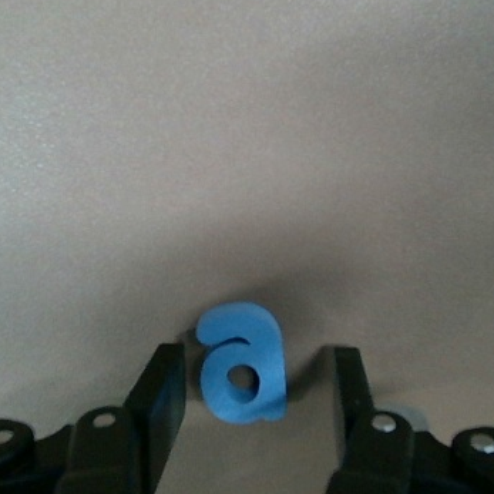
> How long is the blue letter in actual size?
3.4 cm
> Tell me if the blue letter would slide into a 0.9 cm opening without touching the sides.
No
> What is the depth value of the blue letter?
15.3 cm
